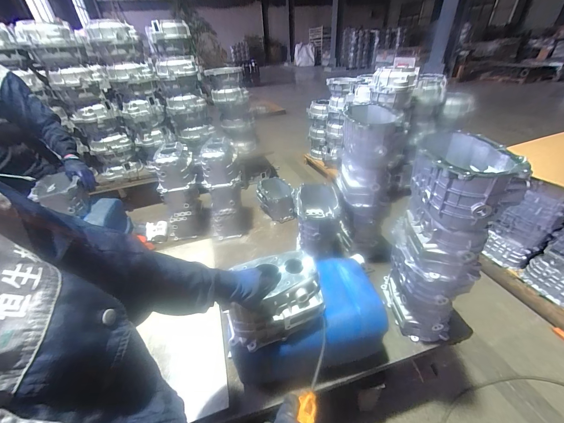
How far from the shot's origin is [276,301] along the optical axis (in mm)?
577

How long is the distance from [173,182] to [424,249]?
1.06 meters

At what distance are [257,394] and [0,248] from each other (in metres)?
0.77

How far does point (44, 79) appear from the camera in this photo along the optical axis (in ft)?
5.91

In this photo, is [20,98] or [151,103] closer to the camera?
[20,98]

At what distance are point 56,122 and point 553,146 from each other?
111.70 inches

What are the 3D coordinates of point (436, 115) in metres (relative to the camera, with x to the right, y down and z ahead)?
(1.242, -0.772, 1.953)

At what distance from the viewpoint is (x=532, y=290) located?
1.41 m

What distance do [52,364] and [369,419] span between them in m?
1.31

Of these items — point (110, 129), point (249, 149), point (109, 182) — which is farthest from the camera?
point (249, 149)

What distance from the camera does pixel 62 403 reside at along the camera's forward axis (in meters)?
0.16

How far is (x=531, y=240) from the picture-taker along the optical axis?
54.64 inches

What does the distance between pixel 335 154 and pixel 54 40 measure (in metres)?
2.47

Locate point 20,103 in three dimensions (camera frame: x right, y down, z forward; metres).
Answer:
(-1.268, -0.526, 1.176)

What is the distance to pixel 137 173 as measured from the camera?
7.729 feet

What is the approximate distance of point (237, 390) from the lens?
74.7cm

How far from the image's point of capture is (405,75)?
5.403ft

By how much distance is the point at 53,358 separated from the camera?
0.16 m

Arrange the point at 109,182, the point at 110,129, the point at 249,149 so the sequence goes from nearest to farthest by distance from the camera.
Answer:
the point at 110,129 < the point at 109,182 < the point at 249,149

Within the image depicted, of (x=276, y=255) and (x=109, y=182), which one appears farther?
(x=109, y=182)

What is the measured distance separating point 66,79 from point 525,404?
3.25 metres

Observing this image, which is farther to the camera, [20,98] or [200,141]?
[200,141]

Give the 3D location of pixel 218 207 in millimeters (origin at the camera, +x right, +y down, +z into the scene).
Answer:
(-325, -22, 1246)
